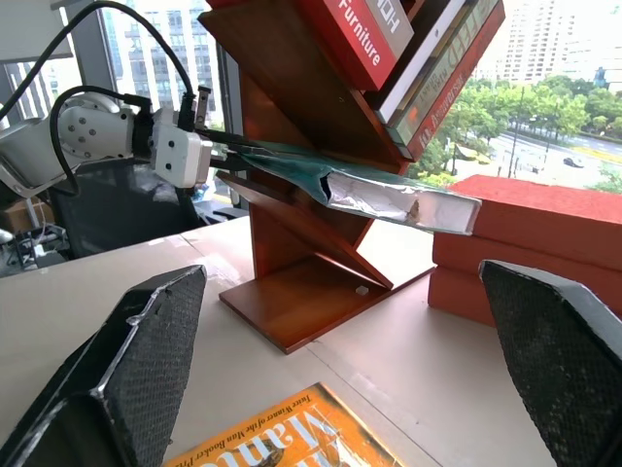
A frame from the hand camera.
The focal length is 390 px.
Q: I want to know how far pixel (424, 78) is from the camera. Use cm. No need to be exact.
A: around 36 cm
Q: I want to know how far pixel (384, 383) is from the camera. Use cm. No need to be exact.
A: around 36 cm
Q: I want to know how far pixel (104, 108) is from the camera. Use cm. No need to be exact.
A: around 35 cm
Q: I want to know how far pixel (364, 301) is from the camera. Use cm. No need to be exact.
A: around 49 cm
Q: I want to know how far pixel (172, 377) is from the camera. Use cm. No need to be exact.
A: around 8 cm
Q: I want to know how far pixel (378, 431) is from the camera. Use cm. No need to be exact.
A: around 31 cm
